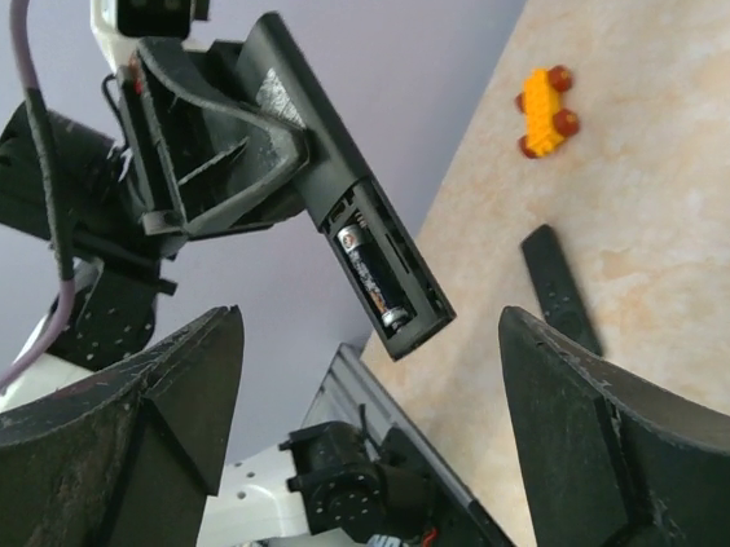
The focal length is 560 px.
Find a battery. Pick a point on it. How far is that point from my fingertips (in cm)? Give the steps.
Where the fingertips would meet: at (367, 317), depth: about 14.9 cm
Battery: at (364, 255), depth: about 21.0 cm
Ahead = object depth - fingertip depth = 21.0 - 14.9 = 6.1 cm
Right of the fingertips: about -0.3 cm
Down from the fingertips: about -1.5 cm
Straight-line distance = sqrt(ahead^2 + right^2 + down^2) = sqrt(6.1^2 + (-0.3)^2 + (-1.5)^2) = 6.3 cm
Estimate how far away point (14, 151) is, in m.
0.302
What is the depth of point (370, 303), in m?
0.212
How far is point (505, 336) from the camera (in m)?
0.141
